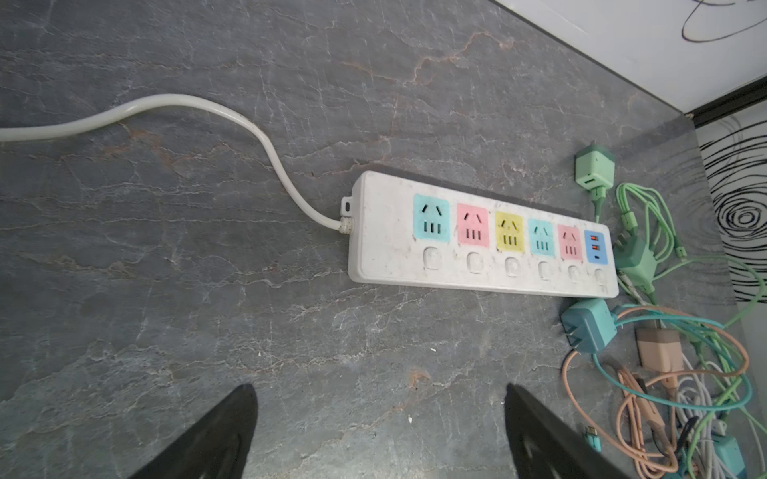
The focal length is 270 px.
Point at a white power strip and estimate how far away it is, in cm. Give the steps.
Pixel: (432, 236)
Edge pixels: (476, 289), (483, 197)
Span in pixels = sqrt((483 - 476)^2 + (289 - 197)^2) = 92 px
Physical span: about 7.8 cm
Distance from the camera = focal length * physical span / span in pixels = 270 * 7.8 / 92 = 22.9 cm
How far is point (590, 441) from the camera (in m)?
0.28
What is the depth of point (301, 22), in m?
0.24
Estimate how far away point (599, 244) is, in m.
0.30
